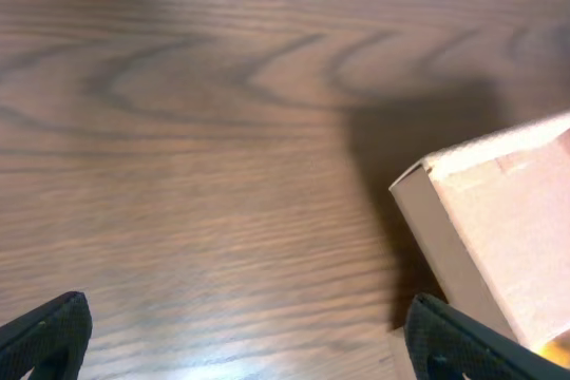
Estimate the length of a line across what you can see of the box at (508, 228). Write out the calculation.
Physical span ≈ 14.7 cm
Edges: (481, 138), (544, 345)
Apparent span = sqrt((544 - 481)^2 + (345 - 138)^2) = 216 px
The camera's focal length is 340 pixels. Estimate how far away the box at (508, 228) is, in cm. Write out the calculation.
Distance from the camera = focal length * physical span / apparent span = 340 * 14.7 / 216 = 23.1 cm
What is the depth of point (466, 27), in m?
0.378
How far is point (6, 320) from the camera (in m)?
0.231
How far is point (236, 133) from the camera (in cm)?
29.1
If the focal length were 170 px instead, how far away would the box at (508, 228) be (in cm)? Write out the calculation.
Distance from the camera = focal length * physical span / apparent span = 170 * 14.7 / 216 = 11.6 cm
